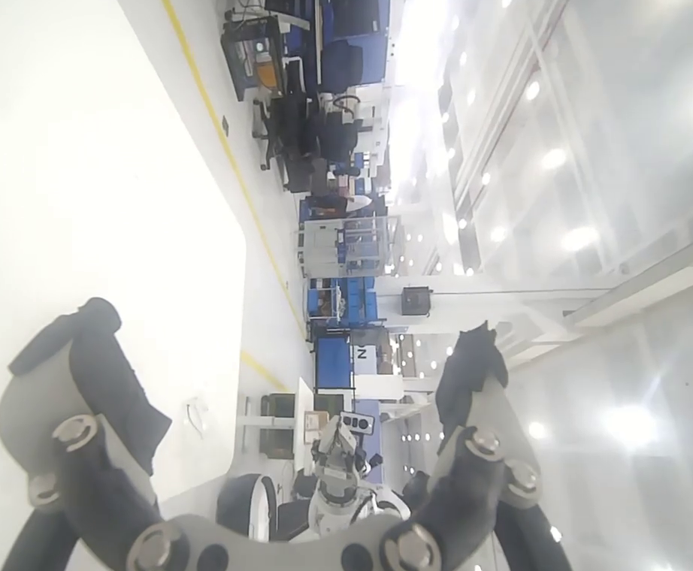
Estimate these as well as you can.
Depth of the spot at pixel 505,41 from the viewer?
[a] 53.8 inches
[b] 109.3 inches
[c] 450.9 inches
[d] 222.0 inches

[d] 222.0 inches

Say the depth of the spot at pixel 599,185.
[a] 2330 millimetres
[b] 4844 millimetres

[b] 4844 millimetres

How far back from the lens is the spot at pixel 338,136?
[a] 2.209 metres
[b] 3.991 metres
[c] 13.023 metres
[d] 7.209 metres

[b] 3.991 metres

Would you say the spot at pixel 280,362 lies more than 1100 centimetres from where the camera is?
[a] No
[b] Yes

[a] No

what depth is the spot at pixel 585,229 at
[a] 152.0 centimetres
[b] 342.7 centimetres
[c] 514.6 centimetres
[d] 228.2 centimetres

[c] 514.6 centimetres

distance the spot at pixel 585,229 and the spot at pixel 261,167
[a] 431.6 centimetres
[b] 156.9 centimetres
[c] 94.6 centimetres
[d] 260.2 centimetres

[a] 431.6 centimetres

